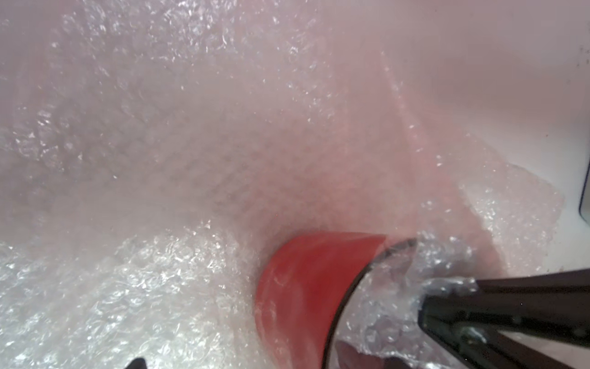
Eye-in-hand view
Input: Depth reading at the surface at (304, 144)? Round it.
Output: About 8 inches.
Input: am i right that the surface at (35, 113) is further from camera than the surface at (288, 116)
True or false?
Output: False.
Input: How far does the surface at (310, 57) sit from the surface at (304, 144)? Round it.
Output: About 2 inches.
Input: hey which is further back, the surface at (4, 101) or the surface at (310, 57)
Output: The surface at (310, 57).
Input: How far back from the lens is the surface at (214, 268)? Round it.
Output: About 7 inches.
